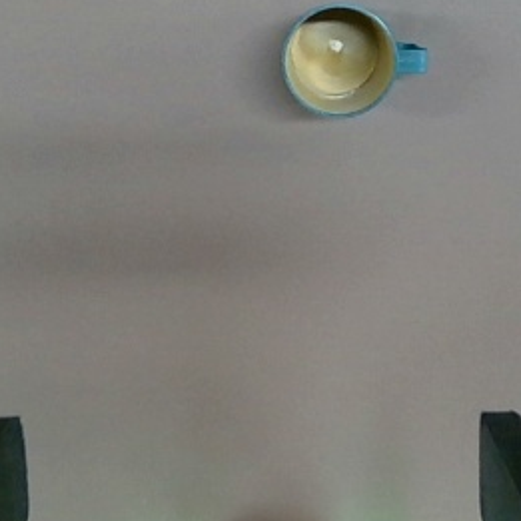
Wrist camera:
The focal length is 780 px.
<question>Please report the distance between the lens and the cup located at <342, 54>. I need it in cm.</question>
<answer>64.3 centimeters</answer>
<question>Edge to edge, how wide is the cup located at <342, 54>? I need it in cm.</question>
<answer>9.4 centimeters</answer>
